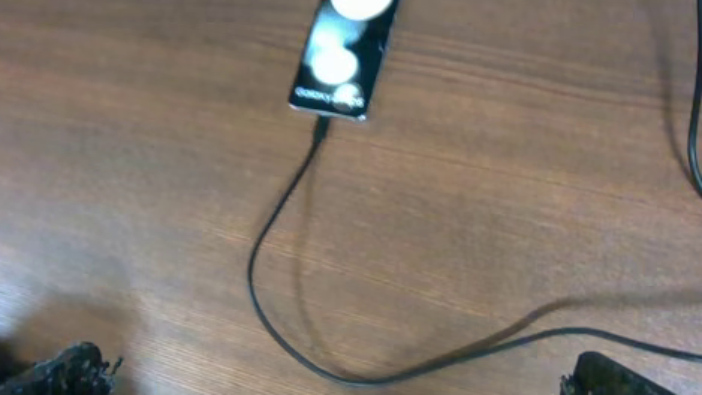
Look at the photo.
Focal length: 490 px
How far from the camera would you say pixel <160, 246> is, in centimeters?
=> Its depth is about 40.6 centimeters.
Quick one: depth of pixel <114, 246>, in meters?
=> Maybe 0.414 meters.
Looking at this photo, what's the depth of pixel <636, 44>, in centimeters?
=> Close to 37.7 centimeters.
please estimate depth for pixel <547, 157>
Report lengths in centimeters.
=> The camera is 36.7 centimeters from pixel <547, 157>.
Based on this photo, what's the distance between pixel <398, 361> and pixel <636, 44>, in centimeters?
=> The distance is about 30.3 centimeters.
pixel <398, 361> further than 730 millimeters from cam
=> No.
